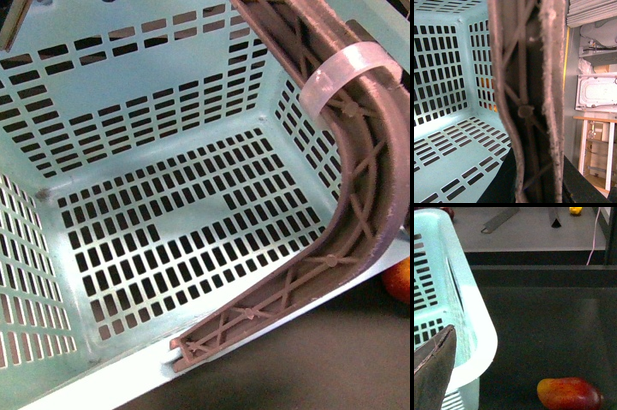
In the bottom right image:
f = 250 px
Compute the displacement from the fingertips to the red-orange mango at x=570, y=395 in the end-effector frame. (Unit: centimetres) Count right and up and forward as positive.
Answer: (+4.9, -34.9, +22.0)
